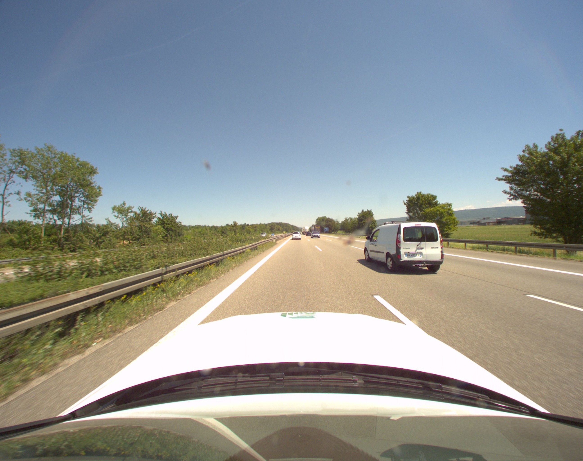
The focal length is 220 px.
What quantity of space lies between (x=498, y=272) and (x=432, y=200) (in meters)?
28.6

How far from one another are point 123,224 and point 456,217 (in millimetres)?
48051

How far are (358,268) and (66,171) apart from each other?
106ft

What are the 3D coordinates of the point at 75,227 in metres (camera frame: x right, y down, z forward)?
(-28.03, -0.26, 27.81)

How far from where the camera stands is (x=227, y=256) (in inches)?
394

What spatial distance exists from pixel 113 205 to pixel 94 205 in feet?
15.9

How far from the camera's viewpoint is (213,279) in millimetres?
7053

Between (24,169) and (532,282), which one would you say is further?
(24,169)

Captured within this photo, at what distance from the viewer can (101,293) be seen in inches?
143

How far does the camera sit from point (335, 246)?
70.4 ft

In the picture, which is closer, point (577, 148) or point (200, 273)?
point (200, 273)

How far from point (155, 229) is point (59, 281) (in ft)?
138

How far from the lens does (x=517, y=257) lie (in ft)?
37.6

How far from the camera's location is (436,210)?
29242 mm

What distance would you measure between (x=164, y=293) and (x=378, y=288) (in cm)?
528

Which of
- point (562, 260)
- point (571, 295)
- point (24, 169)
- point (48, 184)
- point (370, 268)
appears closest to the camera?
point (571, 295)

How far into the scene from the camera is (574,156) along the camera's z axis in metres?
13.9

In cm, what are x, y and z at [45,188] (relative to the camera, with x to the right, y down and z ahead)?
(-2946, -472, 2568)

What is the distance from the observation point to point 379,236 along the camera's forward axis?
30.4ft

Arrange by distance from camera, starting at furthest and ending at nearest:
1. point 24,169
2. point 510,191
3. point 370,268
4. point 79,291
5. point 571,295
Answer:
point 24,169
point 510,191
point 370,268
point 571,295
point 79,291

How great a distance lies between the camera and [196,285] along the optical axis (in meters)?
6.19

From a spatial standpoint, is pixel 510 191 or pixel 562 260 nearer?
pixel 562 260

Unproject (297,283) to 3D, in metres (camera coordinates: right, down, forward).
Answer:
(0.05, 1.61, 6.53)
